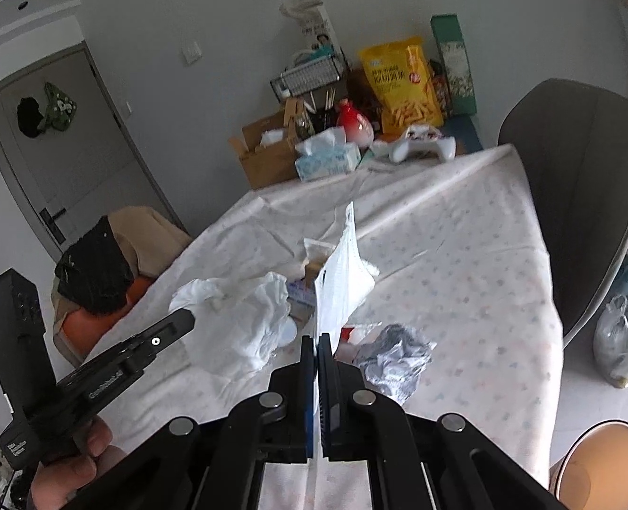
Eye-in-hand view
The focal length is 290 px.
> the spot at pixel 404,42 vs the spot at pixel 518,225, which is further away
spot at pixel 404,42
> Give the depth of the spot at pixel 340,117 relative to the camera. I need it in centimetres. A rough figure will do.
73
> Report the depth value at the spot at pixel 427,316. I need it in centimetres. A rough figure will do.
28
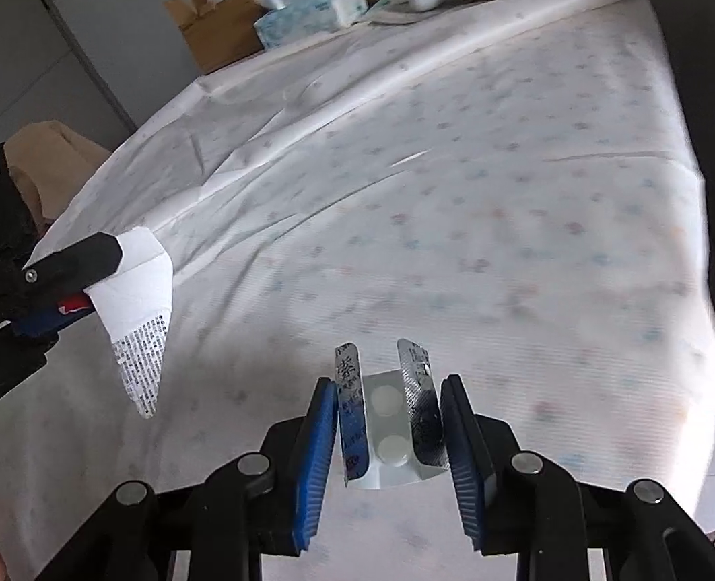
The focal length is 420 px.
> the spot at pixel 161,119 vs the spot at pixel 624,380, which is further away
spot at pixel 161,119
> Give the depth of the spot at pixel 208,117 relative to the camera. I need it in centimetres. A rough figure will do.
45
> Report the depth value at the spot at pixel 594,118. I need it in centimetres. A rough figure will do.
21
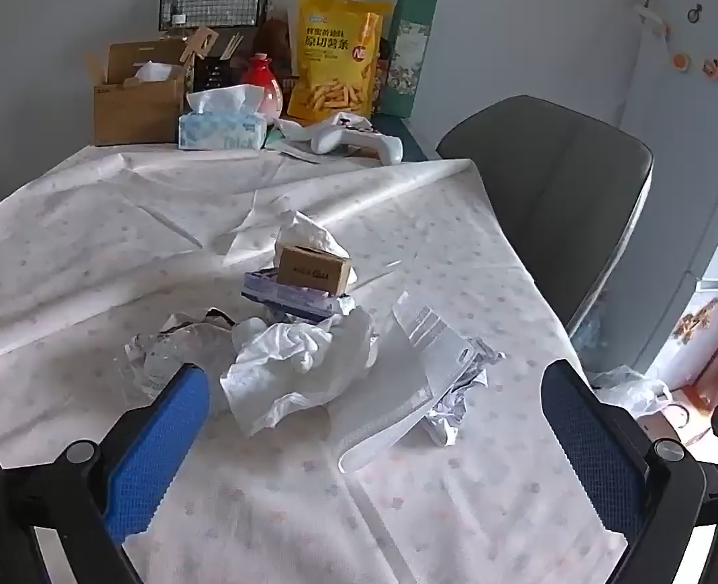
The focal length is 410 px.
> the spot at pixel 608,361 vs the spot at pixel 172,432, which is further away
spot at pixel 608,361
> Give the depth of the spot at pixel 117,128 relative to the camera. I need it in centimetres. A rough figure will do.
59
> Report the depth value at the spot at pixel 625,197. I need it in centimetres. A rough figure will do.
55
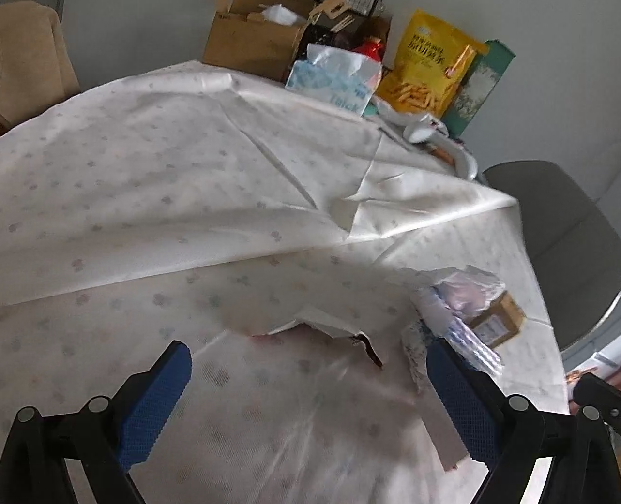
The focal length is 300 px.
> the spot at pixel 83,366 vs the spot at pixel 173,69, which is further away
spot at pixel 173,69
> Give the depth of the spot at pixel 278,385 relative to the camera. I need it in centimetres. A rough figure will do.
14
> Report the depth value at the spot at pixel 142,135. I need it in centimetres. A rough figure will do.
24
